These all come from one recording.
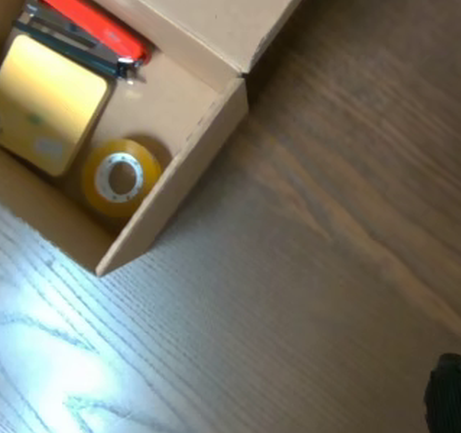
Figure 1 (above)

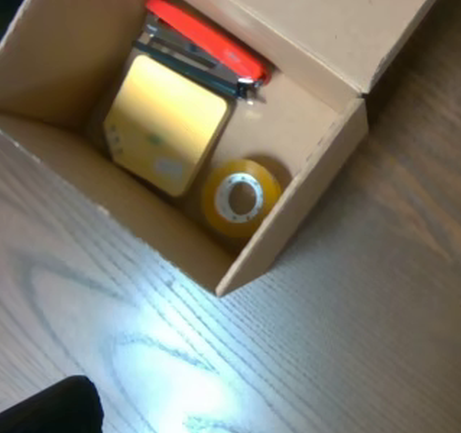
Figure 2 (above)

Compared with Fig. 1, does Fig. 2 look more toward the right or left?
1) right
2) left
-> 2
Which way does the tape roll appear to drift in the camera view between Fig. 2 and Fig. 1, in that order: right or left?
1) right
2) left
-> 2
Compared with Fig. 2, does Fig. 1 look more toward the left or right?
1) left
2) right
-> 2
